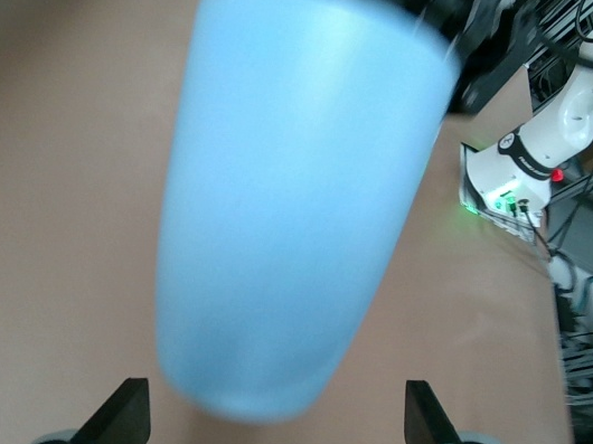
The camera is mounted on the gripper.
### how far ahead of the gripper tips is the cup along its axis
(Unit: millimeters)
Approx. 11 mm

### Side offset from my fingertips to the cup? (Unit: millimeters)
Right by 5 mm

### Measure how far the cup sits above or below the gripper's centerline in the wrist view. (Unit: millimeters)
Up by 72 mm

